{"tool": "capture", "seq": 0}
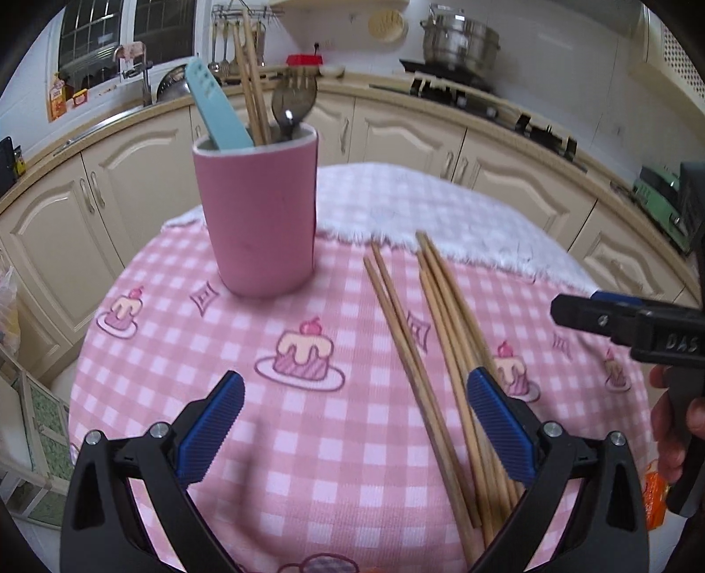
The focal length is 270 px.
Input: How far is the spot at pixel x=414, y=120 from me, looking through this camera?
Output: 70.3 cm
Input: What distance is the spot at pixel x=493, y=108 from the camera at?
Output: 61.4 cm
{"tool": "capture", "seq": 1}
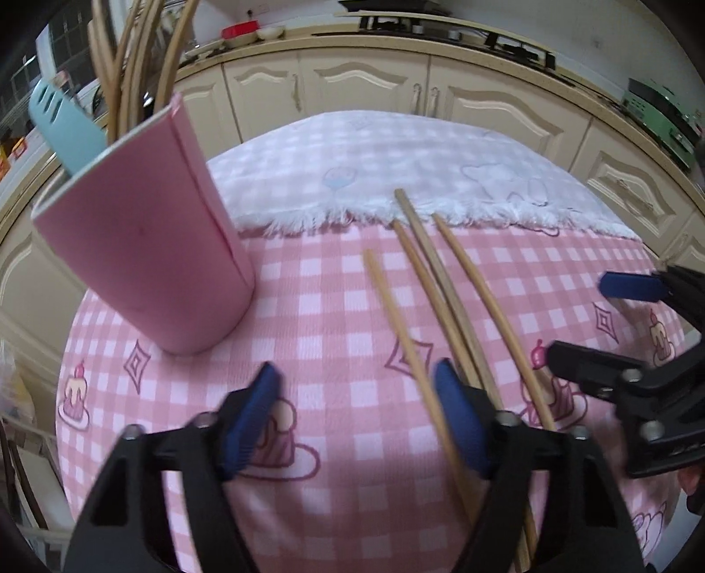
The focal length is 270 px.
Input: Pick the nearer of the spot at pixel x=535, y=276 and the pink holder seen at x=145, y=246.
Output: the pink holder seen at x=145, y=246
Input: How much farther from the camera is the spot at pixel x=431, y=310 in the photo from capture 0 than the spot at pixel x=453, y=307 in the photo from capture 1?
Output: 6.7 cm
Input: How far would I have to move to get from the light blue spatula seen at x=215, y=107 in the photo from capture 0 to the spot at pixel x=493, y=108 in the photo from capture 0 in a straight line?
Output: 81.5 cm
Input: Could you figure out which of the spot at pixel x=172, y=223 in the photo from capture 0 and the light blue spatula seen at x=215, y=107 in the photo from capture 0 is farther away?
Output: the spot at pixel x=172, y=223 in the photo from capture 0
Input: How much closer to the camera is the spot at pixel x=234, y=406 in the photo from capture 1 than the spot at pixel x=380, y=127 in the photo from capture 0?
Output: 71.4 cm
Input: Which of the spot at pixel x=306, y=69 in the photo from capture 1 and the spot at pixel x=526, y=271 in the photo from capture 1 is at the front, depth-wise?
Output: the spot at pixel x=526, y=271 in the photo from capture 1
